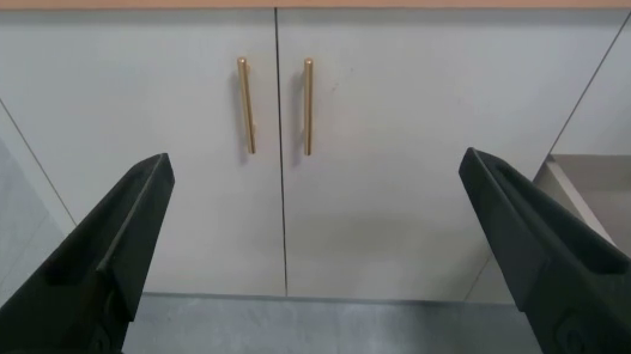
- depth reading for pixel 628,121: 55.4 cm
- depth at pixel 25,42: 43.9 cm
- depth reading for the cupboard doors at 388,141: 57.2 cm
